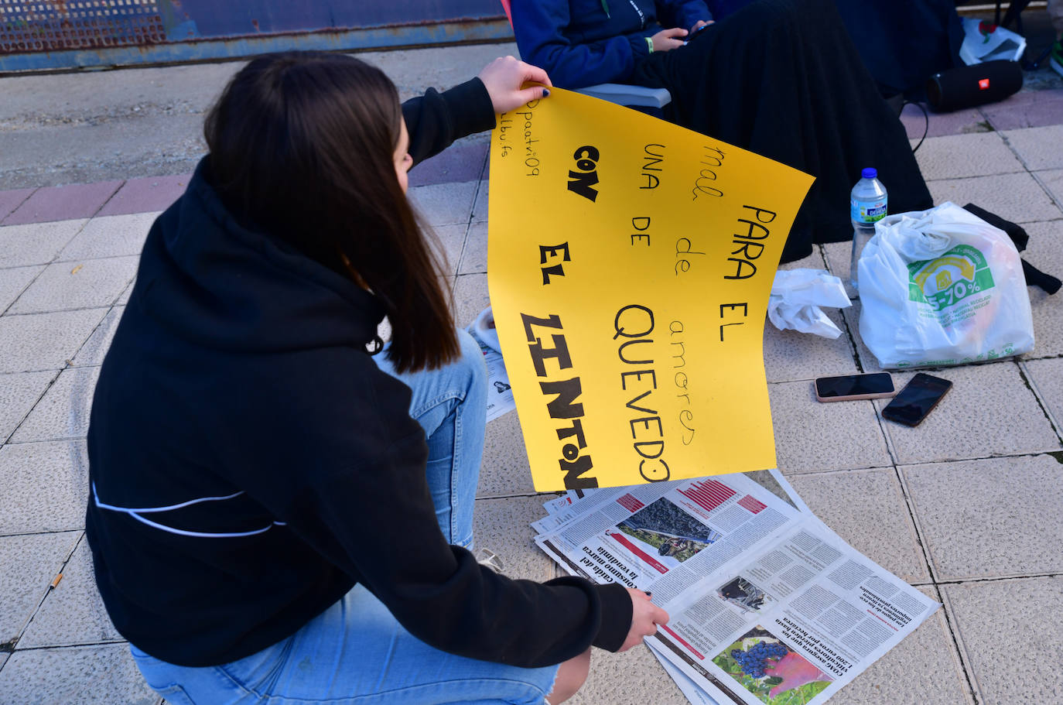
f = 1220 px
What's the 3D distance the black hoodie at pixel column 286, row 458 to the crumpled plastic wrapper at pixel column 806, row 301 in meters?
=> 1.23 m
What's the 3D distance the surface at column 765, row 237 to the black smartphone at pixel column 917, row 398 in meters?
=> 0.47 m
What's the 3D distance the white plastic bag at pixel column 941, row 292 to the plastic water bottle at pixel column 864, row 215 in meters?
=> 0.28 m
